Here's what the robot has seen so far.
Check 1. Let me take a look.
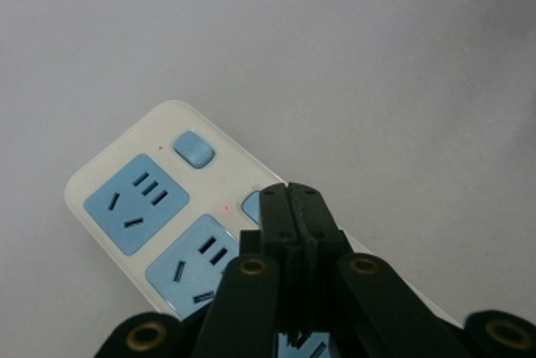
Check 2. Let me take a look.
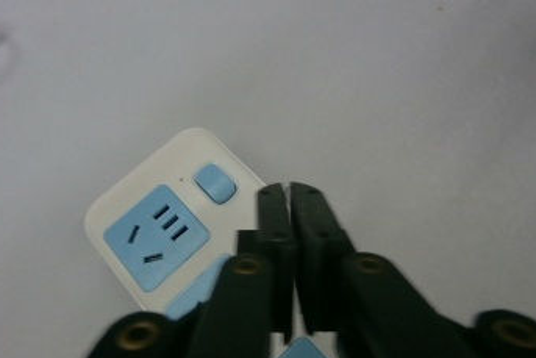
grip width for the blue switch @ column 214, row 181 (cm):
1.2
